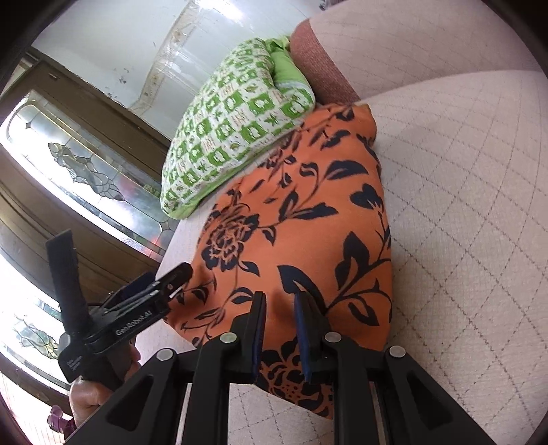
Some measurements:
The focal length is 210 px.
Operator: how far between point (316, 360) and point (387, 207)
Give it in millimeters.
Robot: 156 millimeters
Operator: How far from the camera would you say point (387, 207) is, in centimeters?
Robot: 17.3 centimeters
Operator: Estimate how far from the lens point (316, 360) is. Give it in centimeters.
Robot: 6.8 centimeters
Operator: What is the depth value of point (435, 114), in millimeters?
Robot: 173 millimeters
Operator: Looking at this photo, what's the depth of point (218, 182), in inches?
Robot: 18.7 inches
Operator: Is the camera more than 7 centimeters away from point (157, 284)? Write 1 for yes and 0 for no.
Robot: 1
